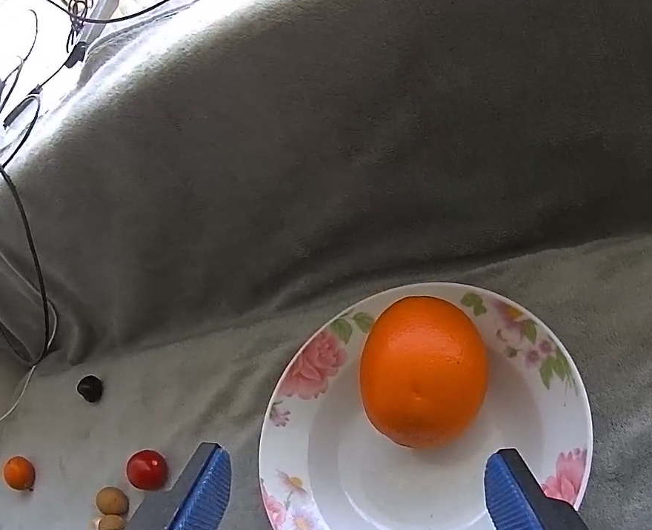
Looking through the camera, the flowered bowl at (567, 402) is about 19.0 centimeters away.
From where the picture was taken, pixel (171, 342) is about 39.2 centimeters away.
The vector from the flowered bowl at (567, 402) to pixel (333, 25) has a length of 20.9 centimeters.
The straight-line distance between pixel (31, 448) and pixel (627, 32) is 61.1 centimeters.
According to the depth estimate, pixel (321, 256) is 32.2 centimeters from the camera.
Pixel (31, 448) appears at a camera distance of 40.0 centimeters.
